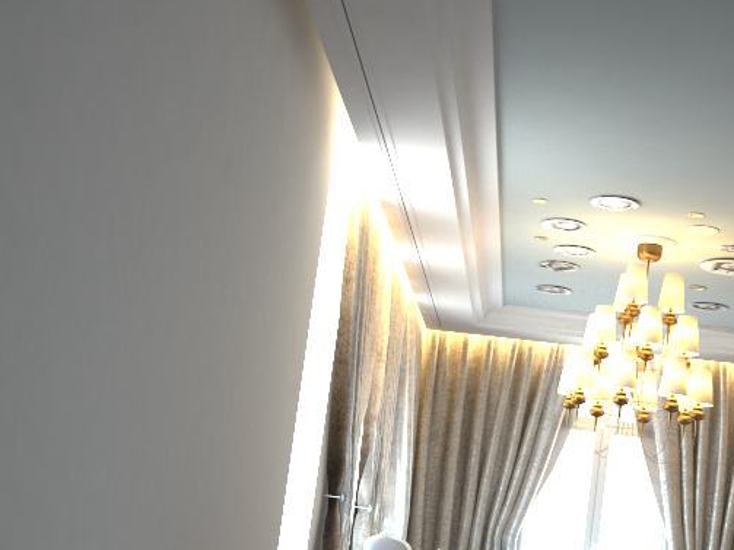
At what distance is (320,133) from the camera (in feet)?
31.4

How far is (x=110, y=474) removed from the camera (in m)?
5.49

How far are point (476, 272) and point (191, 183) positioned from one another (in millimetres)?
8046

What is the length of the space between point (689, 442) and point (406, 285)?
4.47m

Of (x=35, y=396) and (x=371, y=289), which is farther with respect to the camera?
(x=371, y=289)

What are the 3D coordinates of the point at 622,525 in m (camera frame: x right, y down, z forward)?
(4.66, 4.58, 23.52)

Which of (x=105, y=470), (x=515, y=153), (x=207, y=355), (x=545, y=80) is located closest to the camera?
(x=105, y=470)

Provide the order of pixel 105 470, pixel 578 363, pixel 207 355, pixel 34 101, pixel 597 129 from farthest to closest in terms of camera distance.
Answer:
pixel 578 363 → pixel 597 129 → pixel 207 355 → pixel 105 470 → pixel 34 101

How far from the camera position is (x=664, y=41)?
8095 mm

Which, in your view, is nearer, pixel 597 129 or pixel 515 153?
pixel 597 129

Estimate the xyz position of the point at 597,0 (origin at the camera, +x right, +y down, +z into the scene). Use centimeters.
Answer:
(132, -157, 766)

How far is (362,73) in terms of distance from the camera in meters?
8.53

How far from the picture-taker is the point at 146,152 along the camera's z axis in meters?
5.58

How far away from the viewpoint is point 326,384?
11227mm

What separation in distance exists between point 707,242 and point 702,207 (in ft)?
3.86

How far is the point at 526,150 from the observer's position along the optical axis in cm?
1049

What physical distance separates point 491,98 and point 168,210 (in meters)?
3.87

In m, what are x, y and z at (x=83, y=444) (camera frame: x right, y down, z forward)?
(-1.14, 0.68, 5.12)

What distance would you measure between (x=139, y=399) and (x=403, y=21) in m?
2.99

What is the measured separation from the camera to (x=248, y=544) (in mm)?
8518

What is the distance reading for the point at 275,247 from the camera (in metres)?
8.39

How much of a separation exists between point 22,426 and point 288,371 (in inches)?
190

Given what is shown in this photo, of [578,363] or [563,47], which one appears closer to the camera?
[563,47]
